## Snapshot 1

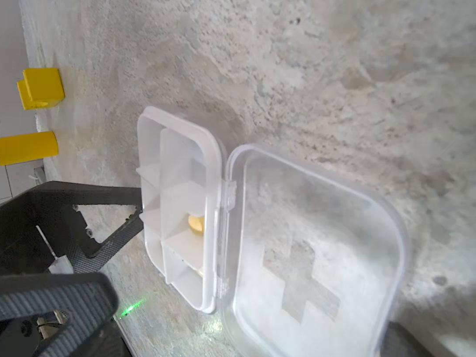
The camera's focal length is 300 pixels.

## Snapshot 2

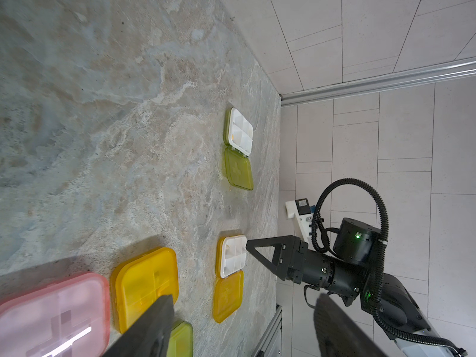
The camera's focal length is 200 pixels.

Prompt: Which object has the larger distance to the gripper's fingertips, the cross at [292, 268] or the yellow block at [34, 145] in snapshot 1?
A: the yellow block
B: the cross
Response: A

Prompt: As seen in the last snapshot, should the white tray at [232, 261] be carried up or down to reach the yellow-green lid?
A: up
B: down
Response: B

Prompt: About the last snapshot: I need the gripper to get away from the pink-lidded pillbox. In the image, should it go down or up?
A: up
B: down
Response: A

